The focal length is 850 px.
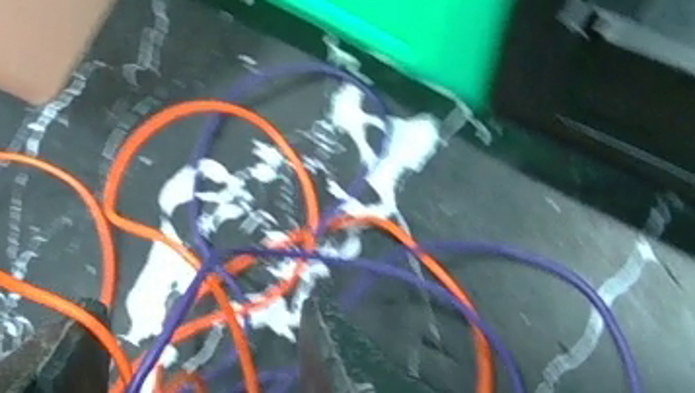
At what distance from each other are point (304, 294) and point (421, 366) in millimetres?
33

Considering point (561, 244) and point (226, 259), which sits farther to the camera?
point (226, 259)

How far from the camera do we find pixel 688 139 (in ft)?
0.49

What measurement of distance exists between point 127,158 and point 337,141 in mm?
62

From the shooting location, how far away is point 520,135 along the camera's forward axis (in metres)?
0.20

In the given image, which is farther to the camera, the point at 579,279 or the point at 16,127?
the point at 16,127

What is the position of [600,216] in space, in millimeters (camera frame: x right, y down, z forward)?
(53, 4, 187)

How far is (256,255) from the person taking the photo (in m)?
0.21

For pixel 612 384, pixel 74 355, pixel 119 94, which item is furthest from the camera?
pixel 119 94

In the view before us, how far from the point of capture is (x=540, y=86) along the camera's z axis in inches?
6.18

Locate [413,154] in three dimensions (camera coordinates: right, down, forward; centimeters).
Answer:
(1.5, -1.0, 20.3)

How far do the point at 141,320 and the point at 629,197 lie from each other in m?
0.12

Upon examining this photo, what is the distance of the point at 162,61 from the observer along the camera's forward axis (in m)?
0.23

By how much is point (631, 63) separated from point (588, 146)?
0.02 metres

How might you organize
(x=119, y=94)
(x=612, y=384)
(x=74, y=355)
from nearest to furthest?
(x=74, y=355), (x=612, y=384), (x=119, y=94)

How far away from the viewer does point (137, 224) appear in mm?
225

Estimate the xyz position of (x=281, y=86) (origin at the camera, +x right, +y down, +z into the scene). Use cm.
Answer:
(-1.8, -2.8, 21.9)

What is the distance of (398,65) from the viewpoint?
17.9 centimetres

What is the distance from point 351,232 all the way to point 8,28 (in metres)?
0.10

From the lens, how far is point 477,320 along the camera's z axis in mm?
189

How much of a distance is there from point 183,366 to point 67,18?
10.3 cm

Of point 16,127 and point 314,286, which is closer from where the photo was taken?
point 314,286

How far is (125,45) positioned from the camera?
0.24 metres
